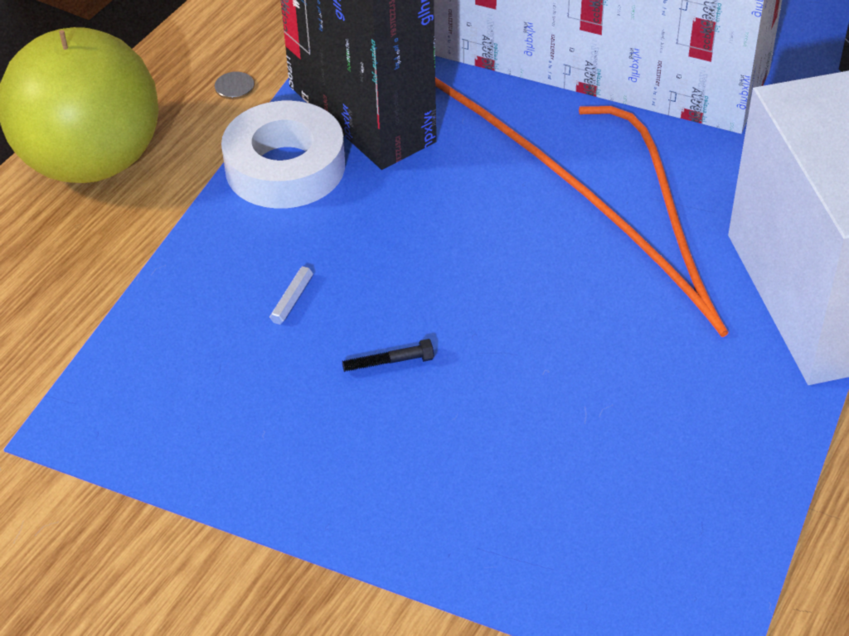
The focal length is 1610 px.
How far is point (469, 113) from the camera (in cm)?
87.4
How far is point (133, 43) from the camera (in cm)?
239.8
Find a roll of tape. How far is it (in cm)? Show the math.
Location: (285, 175)
Edges: (223, 160), (343, 148)
Span in the image = √((343 - 223)² + (160 - 148)²) = 121 px
Real span ≈ 6.2 cm
Distance = focal length × real span / span in the image = 1610 × 6.2 / 121 = 82.5 cm
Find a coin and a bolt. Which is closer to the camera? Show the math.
Coin: pixel (234, 85), depth ≈ 89.3 cm
Bolt: pixel (392, 356), depth ≈ 74.7 cm
Compare the depths: 74.7 < 89.3
Closer to the camera: bolt
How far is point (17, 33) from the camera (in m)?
2.420
